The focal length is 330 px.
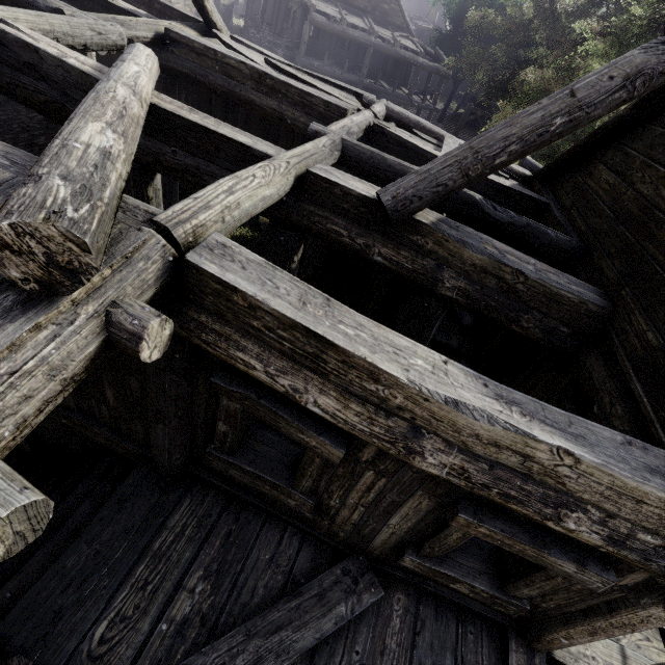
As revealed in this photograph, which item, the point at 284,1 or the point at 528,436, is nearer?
the point at 528,436

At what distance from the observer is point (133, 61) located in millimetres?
3734

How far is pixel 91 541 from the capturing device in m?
3.49

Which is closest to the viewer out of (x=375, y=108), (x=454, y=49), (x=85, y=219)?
(x=85, y=219)

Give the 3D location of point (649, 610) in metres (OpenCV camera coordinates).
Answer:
(2.62, 2.30, 2.75)

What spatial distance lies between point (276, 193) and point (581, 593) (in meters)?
4.96

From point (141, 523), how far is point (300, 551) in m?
1.84

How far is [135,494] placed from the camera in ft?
12.7

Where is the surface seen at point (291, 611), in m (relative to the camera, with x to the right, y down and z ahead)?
(-0.43, 2.93, 3.49)

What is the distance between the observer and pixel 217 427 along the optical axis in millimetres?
3383

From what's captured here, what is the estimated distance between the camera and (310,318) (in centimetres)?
230

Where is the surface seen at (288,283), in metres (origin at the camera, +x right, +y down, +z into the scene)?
(-0.33, -0.36, 2.45)

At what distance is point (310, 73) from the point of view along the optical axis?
8.88 m

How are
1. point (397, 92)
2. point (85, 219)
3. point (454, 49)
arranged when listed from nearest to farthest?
point (85, 219)
point (397, 92)
point (454, 49)

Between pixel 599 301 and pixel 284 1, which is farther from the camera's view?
pixel 284 1

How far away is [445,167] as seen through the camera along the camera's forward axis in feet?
12.0

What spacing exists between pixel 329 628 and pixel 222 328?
3359 millimetres

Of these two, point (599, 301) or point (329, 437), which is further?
point (599, 301)

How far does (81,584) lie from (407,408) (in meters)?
3.64

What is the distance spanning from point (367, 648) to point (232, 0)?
135ft

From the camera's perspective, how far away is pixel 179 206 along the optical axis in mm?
2502

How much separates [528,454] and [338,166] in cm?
731

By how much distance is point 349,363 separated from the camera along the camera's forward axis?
2.32 m
